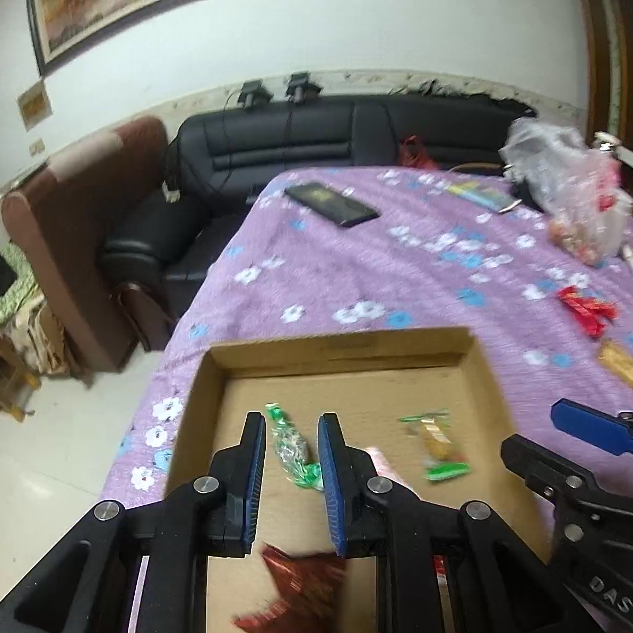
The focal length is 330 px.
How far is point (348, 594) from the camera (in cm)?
13.9
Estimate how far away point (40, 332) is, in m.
1.119
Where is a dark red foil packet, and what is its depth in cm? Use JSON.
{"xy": [299, 599], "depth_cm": 12.0}
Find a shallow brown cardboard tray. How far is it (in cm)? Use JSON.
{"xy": [336, 347], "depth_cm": 23.4}
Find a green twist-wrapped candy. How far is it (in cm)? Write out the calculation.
Location: (291, 451)
Opposite edges: (277, 456), (307, 441)
Size in the image = √((307 − 277)² + (456 − 441)²) = 34 px
Real size ≈ 2.1 cm
Depth = focal length × real size ÷ size in the image = 330 × 2.1 ÷ 34 = 20.4 cm
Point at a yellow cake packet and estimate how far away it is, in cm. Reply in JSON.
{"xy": [437, 448], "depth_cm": 18.0}
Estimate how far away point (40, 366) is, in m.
1.282
